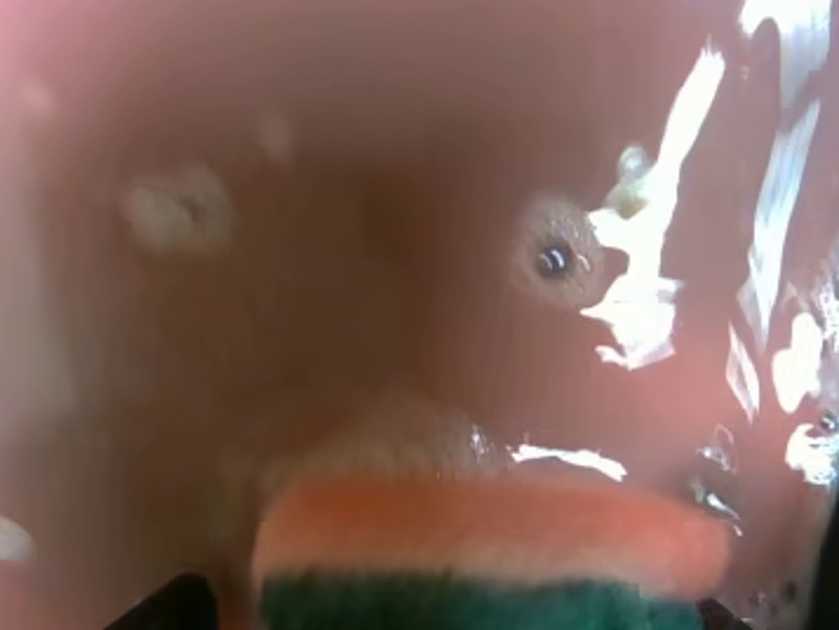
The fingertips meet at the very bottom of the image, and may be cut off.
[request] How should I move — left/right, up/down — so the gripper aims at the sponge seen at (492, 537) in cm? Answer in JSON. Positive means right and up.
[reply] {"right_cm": 0.7, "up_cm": 2.2}
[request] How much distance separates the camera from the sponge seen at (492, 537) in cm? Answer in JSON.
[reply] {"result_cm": 7.6}
